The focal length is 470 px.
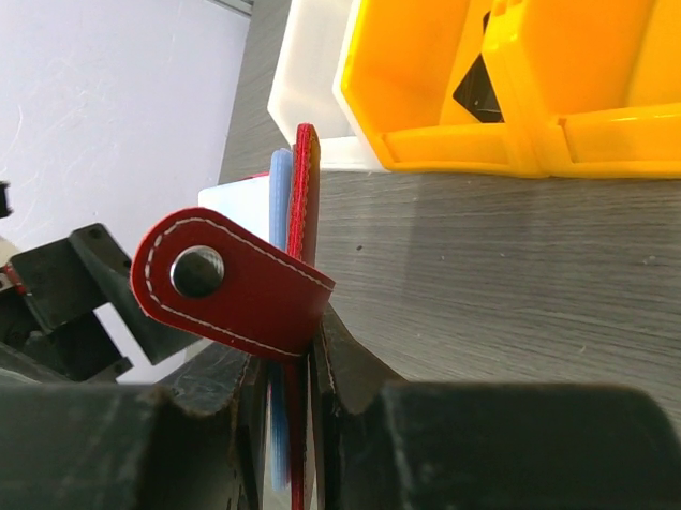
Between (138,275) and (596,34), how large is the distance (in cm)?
21.4

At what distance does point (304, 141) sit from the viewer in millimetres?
119

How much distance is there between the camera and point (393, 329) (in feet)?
1.084

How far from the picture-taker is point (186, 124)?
766mm

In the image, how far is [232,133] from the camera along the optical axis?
2.356 feet

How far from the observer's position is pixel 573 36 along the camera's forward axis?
0.196 meters

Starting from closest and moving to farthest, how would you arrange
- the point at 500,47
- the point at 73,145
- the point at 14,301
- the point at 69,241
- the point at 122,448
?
the point at 122,448 → the point at 500,47 → the point at 14,301 → the point at 69,241 → the point at 73,145

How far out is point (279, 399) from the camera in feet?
0.351

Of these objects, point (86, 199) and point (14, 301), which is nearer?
point (14, 301)

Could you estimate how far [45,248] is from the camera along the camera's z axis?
264 millimetres

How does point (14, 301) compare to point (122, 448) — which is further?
point (14, 301)

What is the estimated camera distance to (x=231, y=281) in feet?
0.272

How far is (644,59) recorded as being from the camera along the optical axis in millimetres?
220

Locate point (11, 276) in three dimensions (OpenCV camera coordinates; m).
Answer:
(-0.183, 0.012, 0.241)

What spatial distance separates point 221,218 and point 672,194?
20.2 centimetres

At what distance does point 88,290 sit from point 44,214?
0.502m

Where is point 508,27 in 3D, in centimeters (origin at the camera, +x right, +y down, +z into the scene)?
(6.5, -8.8, 18.5)

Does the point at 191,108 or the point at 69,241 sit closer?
the point at 69,241

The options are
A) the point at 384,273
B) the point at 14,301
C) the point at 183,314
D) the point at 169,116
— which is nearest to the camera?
the point at 183,314

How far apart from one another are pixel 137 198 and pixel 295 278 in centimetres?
72.5

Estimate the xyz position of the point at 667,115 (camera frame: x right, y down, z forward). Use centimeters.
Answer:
(11.0, -4.7, 16.5)

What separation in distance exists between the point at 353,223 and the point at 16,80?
58.4 centimetres

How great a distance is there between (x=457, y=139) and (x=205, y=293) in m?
0.201
